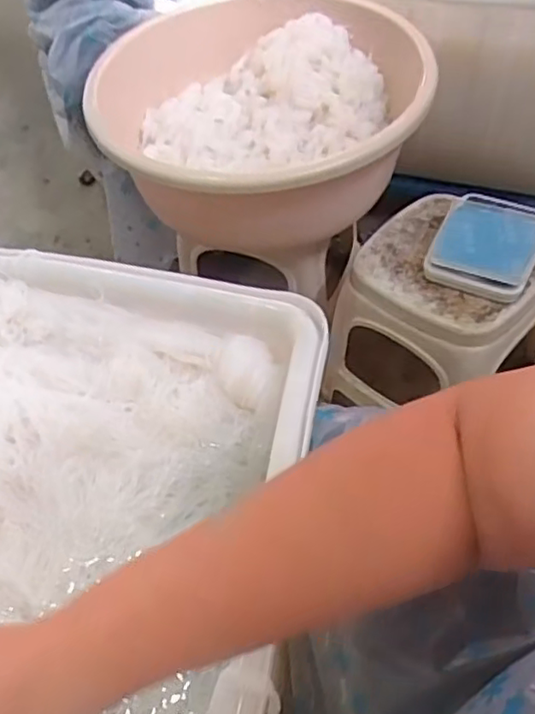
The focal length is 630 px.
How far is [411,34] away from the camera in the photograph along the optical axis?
0.96 meters

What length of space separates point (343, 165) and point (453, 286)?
210 mm

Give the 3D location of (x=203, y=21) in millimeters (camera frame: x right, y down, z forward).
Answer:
(-94, -487, 995)

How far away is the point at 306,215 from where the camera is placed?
0.84m

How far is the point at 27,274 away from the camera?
25.57 inches

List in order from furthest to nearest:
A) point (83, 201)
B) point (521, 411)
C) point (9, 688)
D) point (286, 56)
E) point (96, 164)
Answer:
point (83, 201), point (96, 164), point (286, 56), point (521, 411), point (9, 688)

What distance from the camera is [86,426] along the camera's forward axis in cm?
55.8

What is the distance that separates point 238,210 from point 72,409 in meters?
0.36

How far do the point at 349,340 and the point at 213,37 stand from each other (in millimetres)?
501

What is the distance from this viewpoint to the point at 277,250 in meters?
0.92

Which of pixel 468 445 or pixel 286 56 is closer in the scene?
pixel 468 445

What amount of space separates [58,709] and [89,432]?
1.110 feet

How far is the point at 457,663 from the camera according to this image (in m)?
0.41

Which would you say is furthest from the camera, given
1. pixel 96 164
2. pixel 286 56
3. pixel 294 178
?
pixel 96 164

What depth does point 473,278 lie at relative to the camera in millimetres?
807

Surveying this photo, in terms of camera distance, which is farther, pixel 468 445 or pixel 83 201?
pixel 83 201

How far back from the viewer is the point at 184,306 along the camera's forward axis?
23.99 inches

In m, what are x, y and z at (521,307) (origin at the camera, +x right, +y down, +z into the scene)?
(0.326, -0.061, 0.821)

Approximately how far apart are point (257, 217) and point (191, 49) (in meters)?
0.36

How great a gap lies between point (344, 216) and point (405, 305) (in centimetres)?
15.8

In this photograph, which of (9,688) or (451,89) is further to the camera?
(451,89)

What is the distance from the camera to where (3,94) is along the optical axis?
161.6 centimetres

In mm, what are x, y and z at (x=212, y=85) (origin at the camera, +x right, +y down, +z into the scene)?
(-86, -417, 1043)
